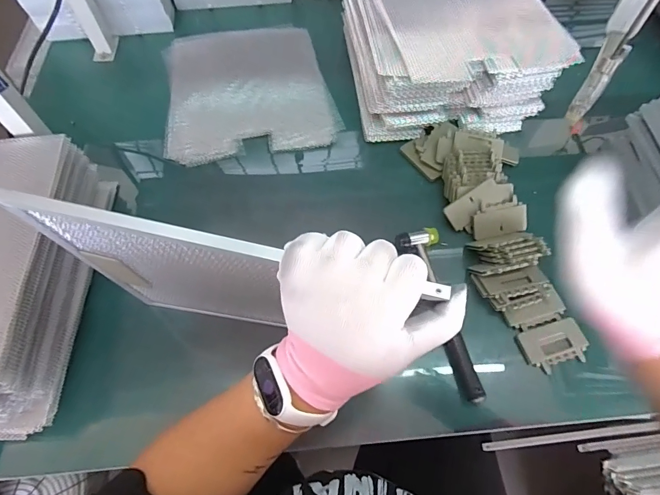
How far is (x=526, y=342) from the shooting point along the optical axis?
517 millimetres

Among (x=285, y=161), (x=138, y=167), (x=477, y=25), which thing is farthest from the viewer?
(x=285, y=161)

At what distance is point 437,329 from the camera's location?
26.0cm

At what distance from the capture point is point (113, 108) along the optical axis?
0.92 m

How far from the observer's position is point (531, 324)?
0.53m

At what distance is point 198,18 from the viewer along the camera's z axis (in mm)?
832

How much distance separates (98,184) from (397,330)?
536mm

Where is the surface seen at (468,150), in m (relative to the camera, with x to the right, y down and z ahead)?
(0.221, -0.154, 0.619)

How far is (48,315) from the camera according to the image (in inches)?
18.44

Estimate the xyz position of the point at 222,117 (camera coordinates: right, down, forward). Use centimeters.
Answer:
(-18.7, -22.7, 67.5)

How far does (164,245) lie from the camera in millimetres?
496

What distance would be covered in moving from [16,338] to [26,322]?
0.072 ft

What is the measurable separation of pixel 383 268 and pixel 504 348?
14.32 inches

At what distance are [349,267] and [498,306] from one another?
0.36 metres

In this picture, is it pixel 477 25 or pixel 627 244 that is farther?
pixel 477 25

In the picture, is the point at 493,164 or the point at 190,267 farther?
the point at 493,164

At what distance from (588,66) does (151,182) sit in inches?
38.68

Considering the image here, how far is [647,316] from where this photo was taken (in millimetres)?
239

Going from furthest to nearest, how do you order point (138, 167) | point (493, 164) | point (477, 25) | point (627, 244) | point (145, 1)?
point (138, 167) → point (145, 1) → point (477, 25) → point (493, 164) → point (627, 244)

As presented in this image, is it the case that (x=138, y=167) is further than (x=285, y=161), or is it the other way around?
(x=285, y=161)

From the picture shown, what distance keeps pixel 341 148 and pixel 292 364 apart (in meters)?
1.20

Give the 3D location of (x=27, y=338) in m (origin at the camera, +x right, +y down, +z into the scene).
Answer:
(-0.331, 0.099, 0.424)

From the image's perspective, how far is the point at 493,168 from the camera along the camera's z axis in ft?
1.96
